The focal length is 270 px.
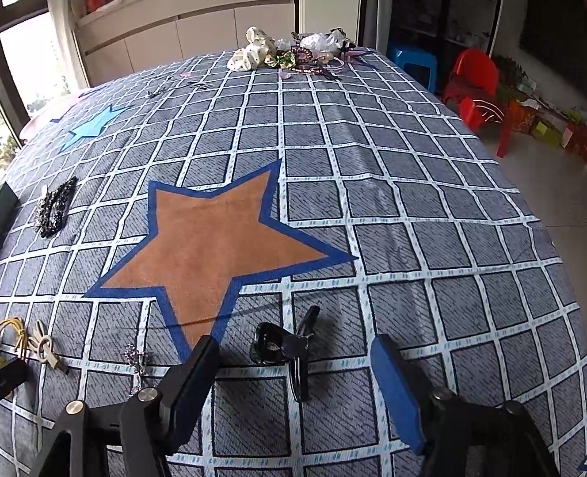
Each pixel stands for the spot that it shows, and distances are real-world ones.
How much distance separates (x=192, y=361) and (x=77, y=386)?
0.304 ft

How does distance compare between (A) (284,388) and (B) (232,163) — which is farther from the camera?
(B) (232,163)

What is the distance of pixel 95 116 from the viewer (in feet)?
1.068

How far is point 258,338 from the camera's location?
0.354 ft

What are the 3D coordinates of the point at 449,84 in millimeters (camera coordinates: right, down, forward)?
(882, -920, 1193)

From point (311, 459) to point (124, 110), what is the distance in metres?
0.447

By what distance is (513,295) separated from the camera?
0.428ft

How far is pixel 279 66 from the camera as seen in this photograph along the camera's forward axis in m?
0.364

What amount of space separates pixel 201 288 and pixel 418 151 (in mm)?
212

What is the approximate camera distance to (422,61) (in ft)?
3.648

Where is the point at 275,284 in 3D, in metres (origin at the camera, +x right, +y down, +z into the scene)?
(-0.009, 0.023, 0.138)

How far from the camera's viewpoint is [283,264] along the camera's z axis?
0.146 metres

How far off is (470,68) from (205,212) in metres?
1.707

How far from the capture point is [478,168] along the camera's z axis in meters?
0.213

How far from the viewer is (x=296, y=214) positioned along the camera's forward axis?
16.8 cm

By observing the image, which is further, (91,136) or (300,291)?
(91,136)

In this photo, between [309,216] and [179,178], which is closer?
[309,216]

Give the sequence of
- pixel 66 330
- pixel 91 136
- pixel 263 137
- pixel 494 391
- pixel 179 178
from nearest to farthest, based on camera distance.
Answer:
pixel 494 391 < pixel 66 330 < pixel 179 178 < pixel 263 137 < pixel 91 136

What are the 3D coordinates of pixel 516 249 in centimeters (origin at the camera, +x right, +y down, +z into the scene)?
(16.4, 0.2, 15.1)

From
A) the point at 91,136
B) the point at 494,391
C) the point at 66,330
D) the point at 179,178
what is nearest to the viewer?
the point at 494,391

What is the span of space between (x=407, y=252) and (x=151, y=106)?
13.99 inches

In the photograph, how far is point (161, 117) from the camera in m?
0.273
